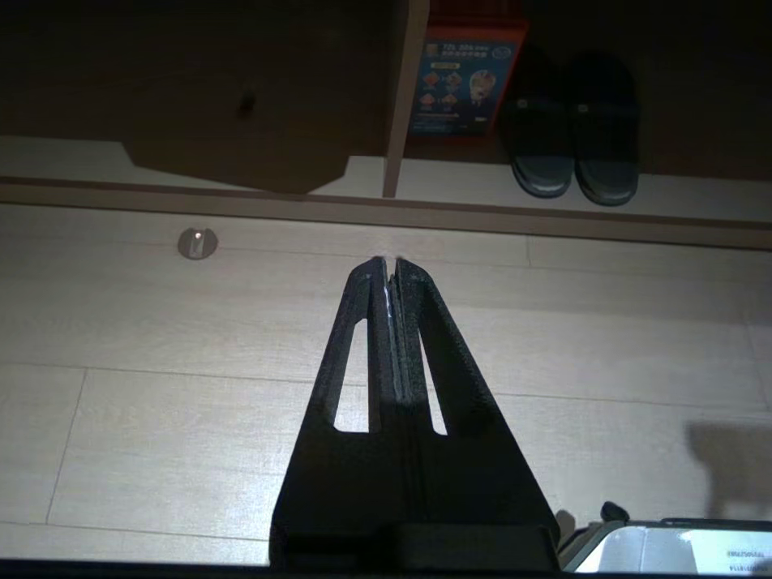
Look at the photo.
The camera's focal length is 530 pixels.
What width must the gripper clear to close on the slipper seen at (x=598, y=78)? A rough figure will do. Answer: 10 cm wide.
